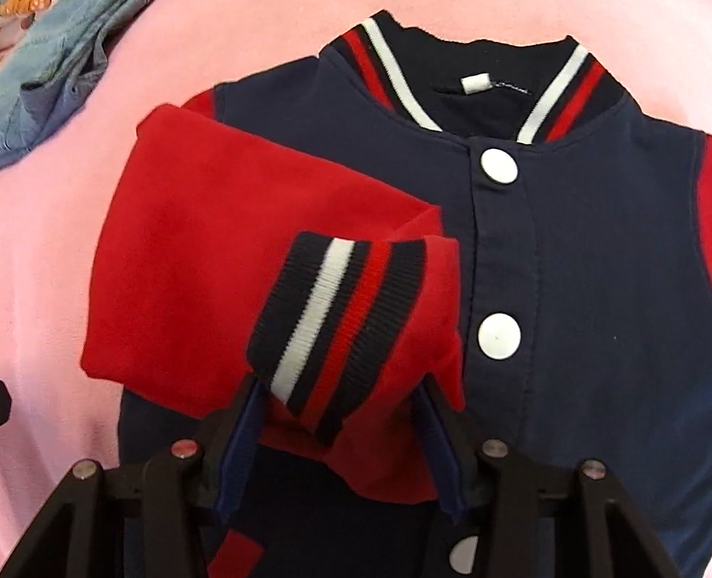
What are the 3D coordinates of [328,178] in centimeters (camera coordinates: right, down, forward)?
(-1.1, -4.5, 13.8)

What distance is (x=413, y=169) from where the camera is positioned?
13.9cm

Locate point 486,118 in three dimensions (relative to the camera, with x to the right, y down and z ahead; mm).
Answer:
(61, -79, 142)

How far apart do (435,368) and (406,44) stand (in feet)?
0.512

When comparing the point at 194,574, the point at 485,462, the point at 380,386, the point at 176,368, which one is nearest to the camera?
the point at 194,574

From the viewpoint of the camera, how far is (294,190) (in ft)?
0.448

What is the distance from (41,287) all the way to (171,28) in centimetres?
24.2

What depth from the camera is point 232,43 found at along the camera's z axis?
0.190m

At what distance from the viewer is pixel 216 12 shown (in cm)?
20.8

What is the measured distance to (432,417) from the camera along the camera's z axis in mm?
88

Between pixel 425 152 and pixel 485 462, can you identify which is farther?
pixel 425 152

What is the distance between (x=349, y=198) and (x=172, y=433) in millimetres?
120

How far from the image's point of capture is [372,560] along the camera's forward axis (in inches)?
4.17

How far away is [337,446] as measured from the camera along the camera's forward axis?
0.100 m

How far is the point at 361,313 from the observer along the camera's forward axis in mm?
95

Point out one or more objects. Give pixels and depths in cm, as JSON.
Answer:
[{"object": "jacket", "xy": [584, 261], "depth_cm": 12.1}]

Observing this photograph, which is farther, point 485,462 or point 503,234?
point 503,234

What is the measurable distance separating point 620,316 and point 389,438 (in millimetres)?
103
